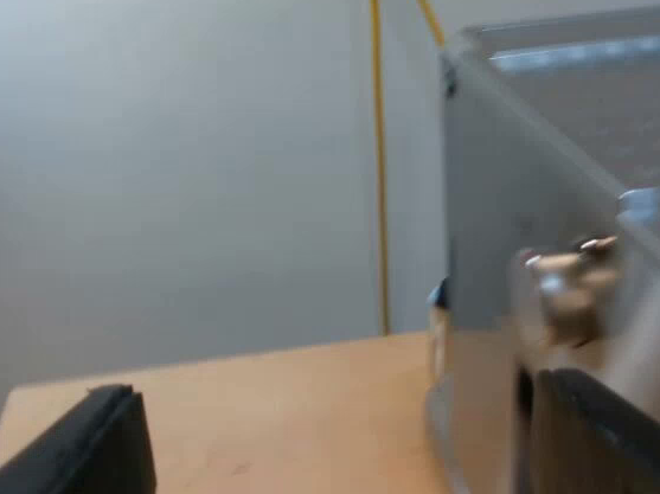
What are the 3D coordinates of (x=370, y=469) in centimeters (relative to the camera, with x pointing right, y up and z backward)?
(3.1, -17.2, -55.1)

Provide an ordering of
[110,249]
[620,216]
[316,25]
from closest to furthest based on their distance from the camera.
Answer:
[620,216] < [316,25] < [110,249]

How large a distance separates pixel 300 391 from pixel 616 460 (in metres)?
0.558

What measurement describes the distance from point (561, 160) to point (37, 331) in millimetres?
1166

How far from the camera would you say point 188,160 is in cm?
110.6

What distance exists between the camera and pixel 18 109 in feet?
3.428

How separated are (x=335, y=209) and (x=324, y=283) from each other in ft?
0.485

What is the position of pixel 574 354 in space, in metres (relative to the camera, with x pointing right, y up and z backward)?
(0.091, -0.040, -0.270)

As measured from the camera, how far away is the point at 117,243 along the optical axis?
3.843ft

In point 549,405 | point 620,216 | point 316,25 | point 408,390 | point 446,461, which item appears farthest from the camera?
point 316,25

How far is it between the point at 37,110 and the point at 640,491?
1091mm

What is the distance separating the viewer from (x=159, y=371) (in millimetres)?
674

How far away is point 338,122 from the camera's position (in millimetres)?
1093

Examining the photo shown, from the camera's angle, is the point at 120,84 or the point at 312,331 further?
the point at 312,331

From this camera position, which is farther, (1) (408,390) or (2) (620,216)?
(1) (408,390)

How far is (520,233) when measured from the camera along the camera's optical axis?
30.7 cm

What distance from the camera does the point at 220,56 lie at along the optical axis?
3.368ft

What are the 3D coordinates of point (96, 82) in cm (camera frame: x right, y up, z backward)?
(-33.2, 23.4, -103.3)

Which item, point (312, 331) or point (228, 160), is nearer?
point (228, 160)

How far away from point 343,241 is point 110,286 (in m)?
0.399

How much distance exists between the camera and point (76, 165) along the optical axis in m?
1.096

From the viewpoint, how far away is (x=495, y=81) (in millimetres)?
324

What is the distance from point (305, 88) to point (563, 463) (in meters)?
0.993
